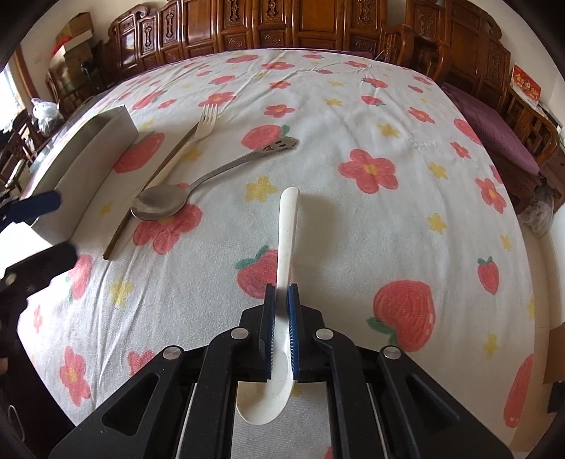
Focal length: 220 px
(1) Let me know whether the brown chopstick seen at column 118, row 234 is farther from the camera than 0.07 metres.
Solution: yep
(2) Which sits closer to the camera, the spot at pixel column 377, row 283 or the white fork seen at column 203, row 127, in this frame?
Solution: spot at pixel column 377, row 283
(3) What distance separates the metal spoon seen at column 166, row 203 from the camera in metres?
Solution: 0.160
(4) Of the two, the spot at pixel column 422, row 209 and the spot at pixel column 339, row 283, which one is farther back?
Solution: spot at pixel column 422, row 209
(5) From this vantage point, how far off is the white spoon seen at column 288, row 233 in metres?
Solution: 0.141
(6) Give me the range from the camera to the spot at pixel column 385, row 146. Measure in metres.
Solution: 0.194
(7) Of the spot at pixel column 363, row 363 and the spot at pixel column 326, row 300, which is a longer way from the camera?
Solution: spot at pixel column 326, row 300
